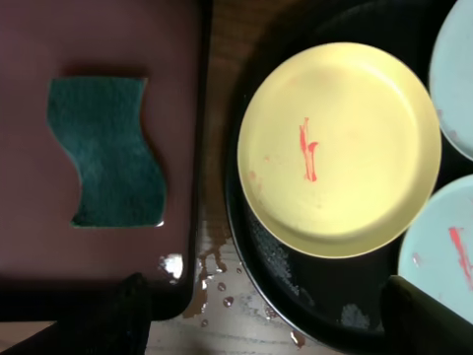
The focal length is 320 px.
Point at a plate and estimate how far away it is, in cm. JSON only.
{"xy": [339, 141], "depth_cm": 29.4}
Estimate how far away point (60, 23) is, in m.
0.24
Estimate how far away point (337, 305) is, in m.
0.31
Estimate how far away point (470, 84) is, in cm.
29.6
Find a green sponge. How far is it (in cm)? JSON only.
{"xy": [94, 106], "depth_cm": 23.3}
